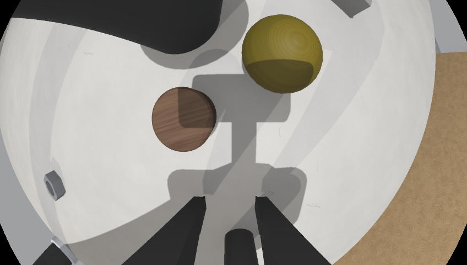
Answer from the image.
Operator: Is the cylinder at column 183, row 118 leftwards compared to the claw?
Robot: Yes
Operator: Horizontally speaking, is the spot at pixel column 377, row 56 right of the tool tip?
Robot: Yes
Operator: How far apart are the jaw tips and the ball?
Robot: About 9.1 cm
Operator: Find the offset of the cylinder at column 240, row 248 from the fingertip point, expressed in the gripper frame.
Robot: Right 0.7 cm, down 3.3 cm, back 1.4 cm
